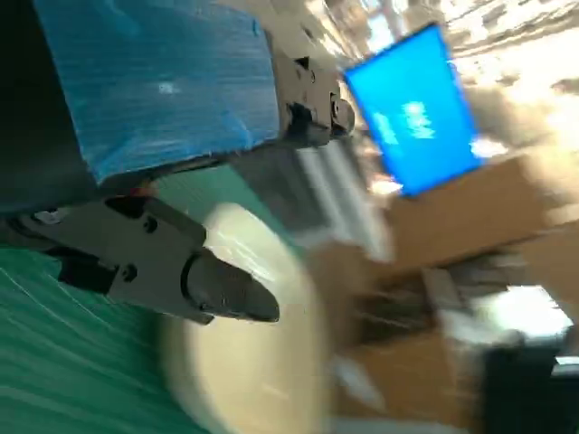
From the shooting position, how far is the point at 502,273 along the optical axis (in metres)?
2.996

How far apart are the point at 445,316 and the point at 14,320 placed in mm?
3127

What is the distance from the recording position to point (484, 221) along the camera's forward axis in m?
3.225

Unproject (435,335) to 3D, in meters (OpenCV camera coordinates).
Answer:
(1.026, 0.813, 2.456)

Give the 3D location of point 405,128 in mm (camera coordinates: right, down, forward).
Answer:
(444, -342, 1336)

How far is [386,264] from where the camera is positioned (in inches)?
141.55

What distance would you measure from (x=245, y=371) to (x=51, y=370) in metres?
0.216

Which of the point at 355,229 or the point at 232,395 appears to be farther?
the point at 355,229

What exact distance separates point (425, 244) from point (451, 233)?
258mm

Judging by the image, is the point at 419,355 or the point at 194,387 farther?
the point at 419,355

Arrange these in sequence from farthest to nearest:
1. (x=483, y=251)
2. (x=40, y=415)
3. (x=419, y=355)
(x=483, y=251) > (x=419, y=355) > (x=40, y=415)

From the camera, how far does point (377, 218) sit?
1624 mm

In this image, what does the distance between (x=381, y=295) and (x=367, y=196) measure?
2110mm

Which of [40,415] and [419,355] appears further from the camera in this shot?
[419,355]

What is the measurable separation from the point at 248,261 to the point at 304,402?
177mm

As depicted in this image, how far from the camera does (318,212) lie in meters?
1.686

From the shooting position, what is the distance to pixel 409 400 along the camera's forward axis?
2091 millimetres

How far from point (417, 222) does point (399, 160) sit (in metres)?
2.297

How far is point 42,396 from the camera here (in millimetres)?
201

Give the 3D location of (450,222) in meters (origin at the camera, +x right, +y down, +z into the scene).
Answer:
(1.541, 0.034, 3.365)

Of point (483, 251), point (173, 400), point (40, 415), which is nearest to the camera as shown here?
point (40, 415)

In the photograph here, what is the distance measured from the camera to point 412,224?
3.544m

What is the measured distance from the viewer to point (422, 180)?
1.425 m
